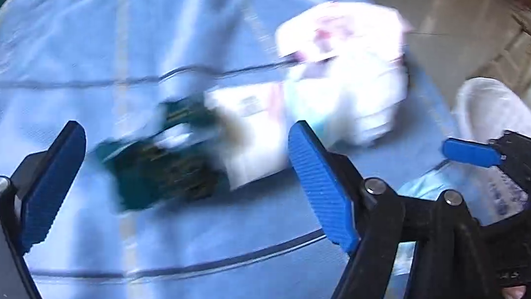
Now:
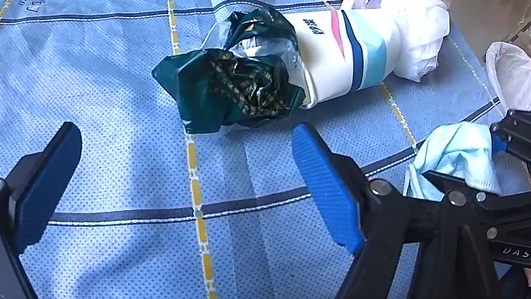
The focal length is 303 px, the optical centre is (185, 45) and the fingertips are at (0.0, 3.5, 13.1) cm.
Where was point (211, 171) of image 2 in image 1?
[145, 242]
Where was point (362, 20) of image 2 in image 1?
[303, 96]
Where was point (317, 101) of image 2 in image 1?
[242, 183]
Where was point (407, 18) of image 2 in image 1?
[356, 86]
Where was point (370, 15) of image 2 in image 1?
[315, 86]
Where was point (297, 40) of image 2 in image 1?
[226, 125]
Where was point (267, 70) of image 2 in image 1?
[192, 158]
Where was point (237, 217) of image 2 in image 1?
[168, 281]
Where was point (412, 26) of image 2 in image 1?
[361, 96]
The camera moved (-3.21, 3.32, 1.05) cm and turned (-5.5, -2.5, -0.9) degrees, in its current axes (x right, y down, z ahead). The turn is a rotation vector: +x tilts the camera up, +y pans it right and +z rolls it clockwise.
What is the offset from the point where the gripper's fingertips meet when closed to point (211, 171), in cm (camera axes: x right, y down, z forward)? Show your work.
Same point in image 1: (145, 242)
Lens distortion: too large to triangulate
Depth ≈ 15.1 cm
Right of the camera ≈ 1.3 cm
Down from the camera ≈ 6.7 cm
From the fingertips = (right, down, depth) - fingertips = (1.3, 6.7, 15.1) - (0.0, 3.5, 13.1) = (1.3, 3.2, 2.0) cm
Between the fingers? no
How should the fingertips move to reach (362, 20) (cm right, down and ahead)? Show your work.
Same point in image 1: (303, 96)
Lens distortion: too large to triangulate
Depth ≈ 18.0 cm
Right of the camera ≈ 12.1 cm
Down from the camera ≈ -1.7 cm
From the fingertips = (right, down, depth) - fingertips = (12.1, -1.7, 18.0) - (0.0, 3.5, 13.1) = (12.1, -5.2, 4.9) cm
Between the fingers? no
